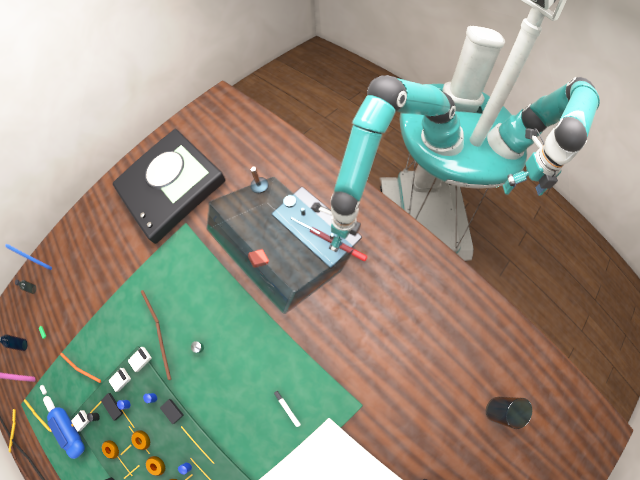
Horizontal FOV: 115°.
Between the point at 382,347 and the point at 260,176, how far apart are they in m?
0.769

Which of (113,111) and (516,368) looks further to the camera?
(113,111)

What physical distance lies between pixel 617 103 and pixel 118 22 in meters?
3.010

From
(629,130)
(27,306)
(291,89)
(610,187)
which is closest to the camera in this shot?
(27,306)

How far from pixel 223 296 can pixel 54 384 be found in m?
0.875

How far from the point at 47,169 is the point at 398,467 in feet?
8.419

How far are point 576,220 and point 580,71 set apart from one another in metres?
1.137

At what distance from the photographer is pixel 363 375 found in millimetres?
924

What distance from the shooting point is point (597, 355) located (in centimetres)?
149.8

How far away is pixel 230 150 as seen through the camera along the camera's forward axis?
127.2 cm

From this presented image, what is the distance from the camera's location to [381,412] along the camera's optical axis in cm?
87.5

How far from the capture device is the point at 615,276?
5.550 ft

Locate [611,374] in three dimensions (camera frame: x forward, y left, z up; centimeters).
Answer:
(142.9, -203.7, -94.0)

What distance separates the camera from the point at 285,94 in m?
2.399

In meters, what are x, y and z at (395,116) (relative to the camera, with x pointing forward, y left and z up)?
(2.264, -0.574, 0.939)

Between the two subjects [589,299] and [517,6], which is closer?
[517,6]

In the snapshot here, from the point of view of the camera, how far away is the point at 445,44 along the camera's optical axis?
73.40 inches

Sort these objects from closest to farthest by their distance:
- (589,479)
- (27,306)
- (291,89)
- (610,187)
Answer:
(589,479)
(27,306)
(610,187)
(291,89)

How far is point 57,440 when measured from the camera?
73.0 cm

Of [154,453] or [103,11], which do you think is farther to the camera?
[103,11]

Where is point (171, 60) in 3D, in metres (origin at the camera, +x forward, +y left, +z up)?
(1.869, 1.062, 1.284)

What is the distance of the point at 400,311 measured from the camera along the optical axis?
0.995 meters

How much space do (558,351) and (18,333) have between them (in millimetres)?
2295
